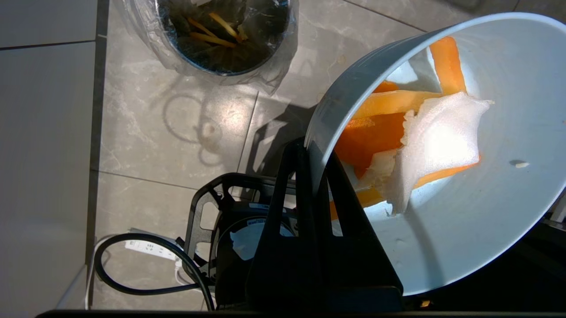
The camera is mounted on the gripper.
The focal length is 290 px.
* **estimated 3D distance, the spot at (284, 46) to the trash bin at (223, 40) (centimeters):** 16.9
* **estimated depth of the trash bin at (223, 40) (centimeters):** 55.4
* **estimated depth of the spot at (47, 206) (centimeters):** 53.4
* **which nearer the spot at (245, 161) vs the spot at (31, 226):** spot at (31, 226)
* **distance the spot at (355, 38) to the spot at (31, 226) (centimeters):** 79.7
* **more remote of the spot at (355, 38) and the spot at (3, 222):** spot at (355, 38)
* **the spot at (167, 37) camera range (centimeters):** 41.6
